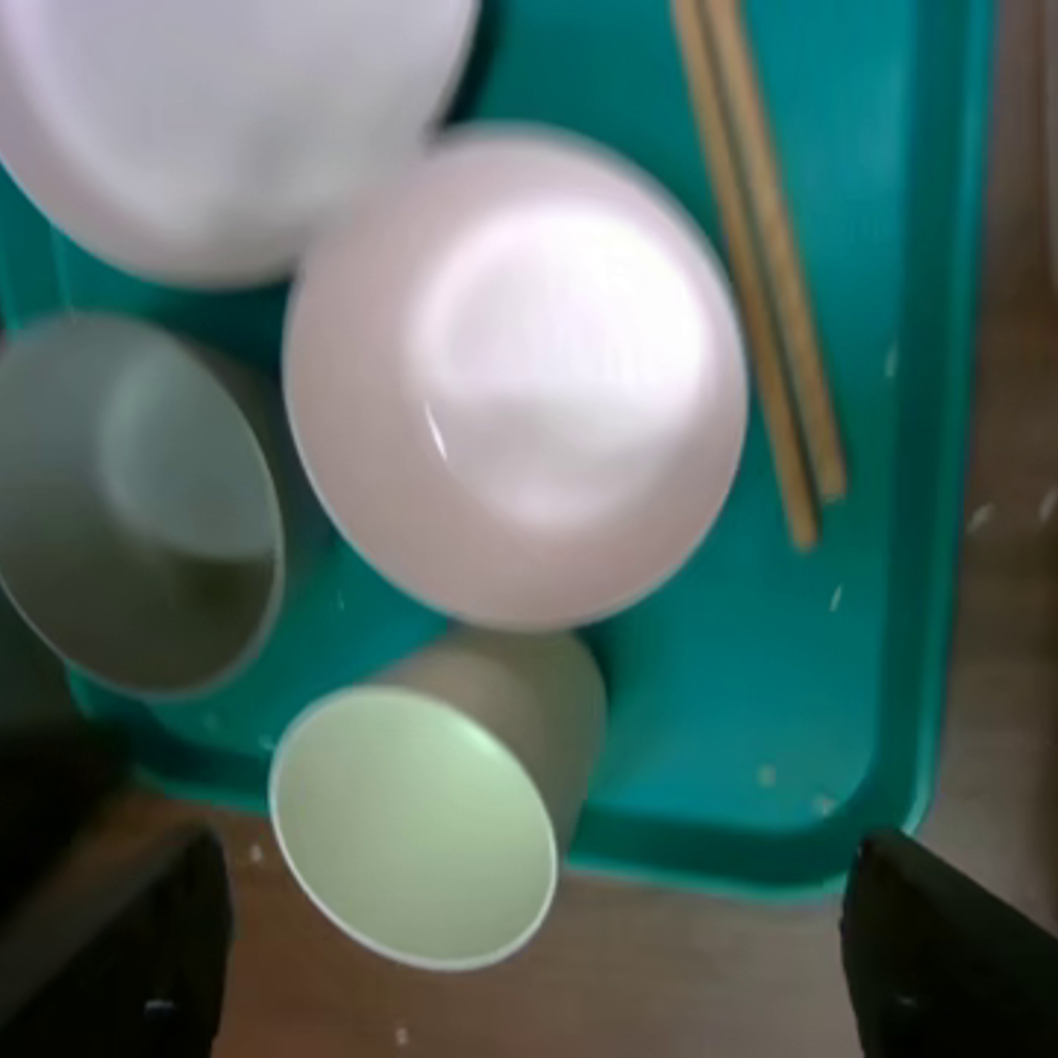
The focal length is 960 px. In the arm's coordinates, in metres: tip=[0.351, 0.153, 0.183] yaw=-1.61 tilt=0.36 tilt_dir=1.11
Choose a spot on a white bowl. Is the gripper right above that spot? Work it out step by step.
White bowl: pixel (518, 386)
Going straight down, the gripper lands at: (755, 473)
Offset right in the image ≈ -0.069 m
Offset up in the image ≈ 0.020 m
Image right, in the arm's axes = (cos(yaw), sin(yaw)) = (cos(-1.61), sin(-1.61)) = (-0.039, -0.999)
Image up, in the arm's axes = (-sin(yaw), cos(yaw)) = (0.999, -0.039)
Move = offset right × image right + offset up × image up = -0.069 × (-0.039, -0.999) + 0.020 × (0.999, -0.039) = (0.023, 0.068) m
New position = tip + move = (0.351, 0.153) + (0.023, 0.068) = (0.374, 0.221) m
Length of the move = √(0.023² + 0.068²) = 0.072 m
Lined up (within 0.02 m)? 0.072 ≥ 0.02, so no
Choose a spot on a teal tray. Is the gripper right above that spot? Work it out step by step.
Teal tray: pixel (771, 662)
Going straight down, the gripper lands at: (755, 473)
Offset right in the image ≈ 0.008 m
Offset up in the image ≈ -0.056 m
Image right, in the arm's axes = (cos(yaw), sin(yaw)) = (cos(-1.61), sin(-1.61)) = (-0.039, -0.999)
Image up, in the arm's axes = (-sin(yaw), cos(yaw)) = (0.999, -0.039)
Move = offset right × image right + offset up × image up = 0.008 × (-0.039, -0.999) + (-0.056) × (0.999, -0.039) = (-0.056, -0.006) m
New position = tip + move = (0.351, 0.153) + (-0.056, -0.006) = (0.295, 0.147) m
Length of the move = √((-0.056)² + (-0.006)²) = 0.056 m
Lined up (within 0.02 m)? 0.056 ≥ 0.02, so no
